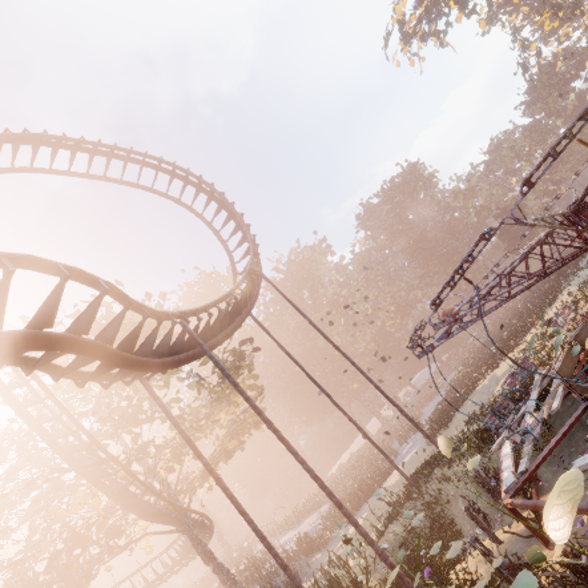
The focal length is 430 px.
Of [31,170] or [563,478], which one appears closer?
[563,478]

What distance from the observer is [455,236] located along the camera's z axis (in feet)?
192

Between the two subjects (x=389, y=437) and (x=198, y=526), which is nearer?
(x=198, y=526)

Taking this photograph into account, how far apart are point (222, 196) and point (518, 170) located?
61236 millimetres

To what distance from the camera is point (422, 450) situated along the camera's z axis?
86.2ft

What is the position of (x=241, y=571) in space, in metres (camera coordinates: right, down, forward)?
(-3.93, 21.49, 36.03)

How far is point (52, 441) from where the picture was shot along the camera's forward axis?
18.4m

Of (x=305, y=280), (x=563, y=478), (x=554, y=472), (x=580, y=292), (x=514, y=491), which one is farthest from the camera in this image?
(x=305, y=280)

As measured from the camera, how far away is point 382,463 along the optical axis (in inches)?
1487

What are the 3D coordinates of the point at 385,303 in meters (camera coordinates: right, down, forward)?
(17.00, 1.46, 77.84)

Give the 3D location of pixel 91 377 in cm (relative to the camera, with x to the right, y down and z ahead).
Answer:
(-477, 190, 1065)

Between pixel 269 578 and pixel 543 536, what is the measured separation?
26.1 m

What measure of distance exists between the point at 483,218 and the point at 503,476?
5689 cm

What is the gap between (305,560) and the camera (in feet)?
89.5

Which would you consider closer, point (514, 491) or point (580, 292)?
point (514, 491)

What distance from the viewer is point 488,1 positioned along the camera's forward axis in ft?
103

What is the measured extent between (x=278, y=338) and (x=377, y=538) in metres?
51.2

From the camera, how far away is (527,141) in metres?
59.4

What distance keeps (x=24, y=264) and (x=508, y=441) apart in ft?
38.7

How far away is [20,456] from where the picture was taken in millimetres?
21671

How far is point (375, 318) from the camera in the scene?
2884 inches

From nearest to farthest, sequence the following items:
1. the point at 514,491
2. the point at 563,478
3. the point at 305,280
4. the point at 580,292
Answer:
the point at 563,478 < the point at 514,491 < the point at 580,292 < the point at 305,280

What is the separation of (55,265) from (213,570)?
20568 millimetres
